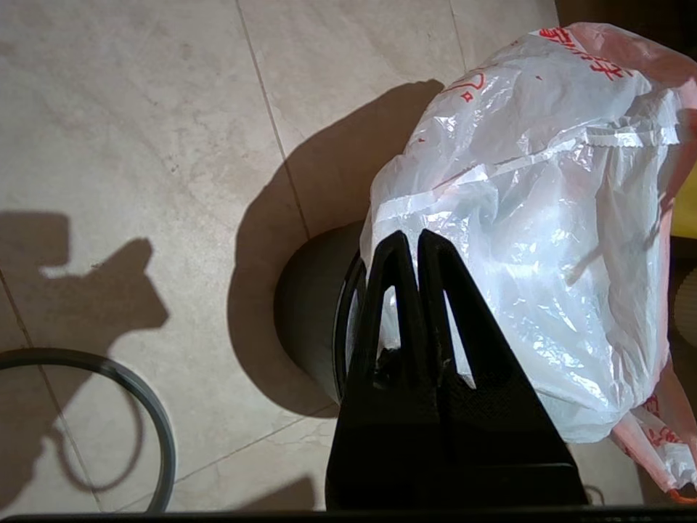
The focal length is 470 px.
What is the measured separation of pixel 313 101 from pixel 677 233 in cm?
55.2

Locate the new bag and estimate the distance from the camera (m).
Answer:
(545, 219), 0.330 m

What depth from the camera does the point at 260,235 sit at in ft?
1.842

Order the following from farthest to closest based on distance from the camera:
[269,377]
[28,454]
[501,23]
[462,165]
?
1. [501,23]
2. [269,377]
3. [28,454]
4. [462,165]

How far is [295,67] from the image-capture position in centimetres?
57.6

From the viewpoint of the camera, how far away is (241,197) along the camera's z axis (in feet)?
1.811

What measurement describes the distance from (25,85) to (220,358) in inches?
13.09

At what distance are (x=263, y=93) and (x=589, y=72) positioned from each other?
361 mm

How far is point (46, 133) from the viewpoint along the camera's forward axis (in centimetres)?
47.3

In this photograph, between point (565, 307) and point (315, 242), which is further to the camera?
point (315, 242)

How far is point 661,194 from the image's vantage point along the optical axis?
32.6 centimetres

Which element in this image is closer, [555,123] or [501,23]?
[555,123]

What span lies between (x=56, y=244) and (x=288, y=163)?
258mm

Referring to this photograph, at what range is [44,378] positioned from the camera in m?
0.472

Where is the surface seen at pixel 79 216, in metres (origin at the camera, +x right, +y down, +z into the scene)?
(-0.271, -0.045, 0.485)

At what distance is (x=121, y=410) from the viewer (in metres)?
0.496

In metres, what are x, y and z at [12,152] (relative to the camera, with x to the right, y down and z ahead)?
(-0.319, -0.104, 0.462)

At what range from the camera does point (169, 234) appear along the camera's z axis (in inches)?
20.49
